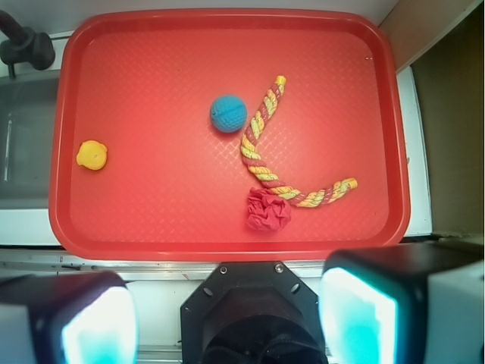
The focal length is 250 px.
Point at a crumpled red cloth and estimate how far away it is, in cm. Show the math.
Location: (267, 209)
Opposite edges: (247, 209), (290, 209)
Span in the image = 290 - 247 = 43 px
Real span: about 4.4 cm
Depth = focal length * real span / span in the image = 250 * 4.4 / 43 = 25.6 cm
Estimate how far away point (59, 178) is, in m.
0.262
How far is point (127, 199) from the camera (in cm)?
27.8
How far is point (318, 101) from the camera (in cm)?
29.8
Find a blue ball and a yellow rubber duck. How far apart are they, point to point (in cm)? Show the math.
Blue ball: at (228, 114), depth: about 25.7 cm
Yellow rubber duck: at (92, 155), depth: about 26.8 cm
Gap in the image plane: about 15.5 cm
Depth gap = 26.8 - 25.7 = 1.1 cm
Distance = sqrt(gap in the image plane^2 + depth gap^2) = sqrt(15.5^2 + 1.1^2) = 15.5 cm
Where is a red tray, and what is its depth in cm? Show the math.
Location: (152, 61)
Opposite edges: (54, 136), (402, 136)
Span in the image = 402 - 54 = 348 px
Real span: about 39.8 cm
Depth = focal length * real span / span in the image = 250 * 39.8 / 348 = 28.6 cm
